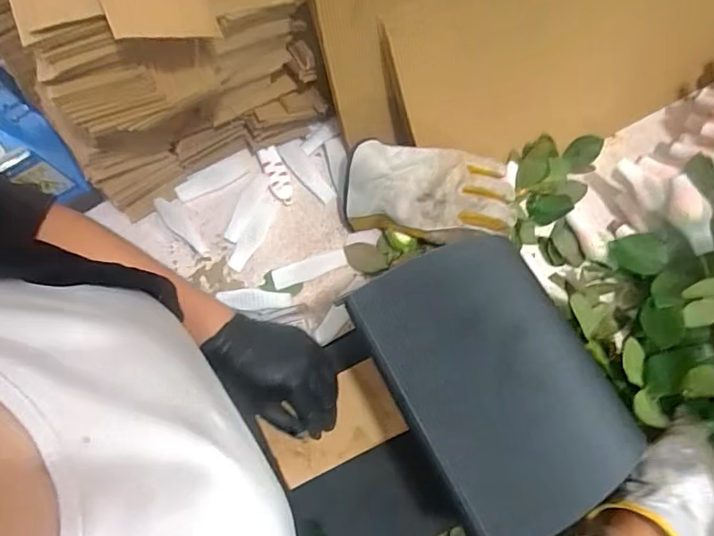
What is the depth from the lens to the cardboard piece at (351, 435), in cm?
49.4
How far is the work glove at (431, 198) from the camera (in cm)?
57.2
